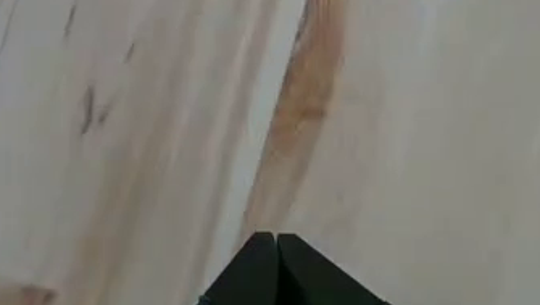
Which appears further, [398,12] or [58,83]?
[398,12]

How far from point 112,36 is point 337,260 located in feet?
0.305

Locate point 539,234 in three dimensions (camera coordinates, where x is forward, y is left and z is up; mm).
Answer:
(178, -89, -27)

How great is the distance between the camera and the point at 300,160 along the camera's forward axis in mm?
158

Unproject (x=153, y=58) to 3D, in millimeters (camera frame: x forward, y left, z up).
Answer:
(148, 33, 27)

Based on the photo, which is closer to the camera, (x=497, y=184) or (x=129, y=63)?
(x=129, y=63)

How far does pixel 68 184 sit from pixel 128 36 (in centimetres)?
4.5

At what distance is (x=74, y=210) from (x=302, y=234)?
66 millimetres

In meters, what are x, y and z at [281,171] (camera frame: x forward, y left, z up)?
(0.156, -0.003, -0.006)

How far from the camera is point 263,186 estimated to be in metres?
0.154

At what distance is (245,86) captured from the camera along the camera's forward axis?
0.508 feet

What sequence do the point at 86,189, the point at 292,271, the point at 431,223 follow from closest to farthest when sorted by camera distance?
the point at 292,271 → the point at 86,189 → the point at 431,223

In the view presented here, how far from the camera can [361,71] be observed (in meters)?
0.165

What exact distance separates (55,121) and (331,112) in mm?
80

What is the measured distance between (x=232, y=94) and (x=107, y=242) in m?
0.055

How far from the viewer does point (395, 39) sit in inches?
6.66

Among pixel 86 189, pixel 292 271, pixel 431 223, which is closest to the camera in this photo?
pixel 292 271

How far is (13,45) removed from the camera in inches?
5.44

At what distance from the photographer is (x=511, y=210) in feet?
0.577

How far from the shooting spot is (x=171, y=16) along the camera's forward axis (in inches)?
5.92

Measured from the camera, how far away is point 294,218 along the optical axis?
0.511 ft

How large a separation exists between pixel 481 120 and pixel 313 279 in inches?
4.56
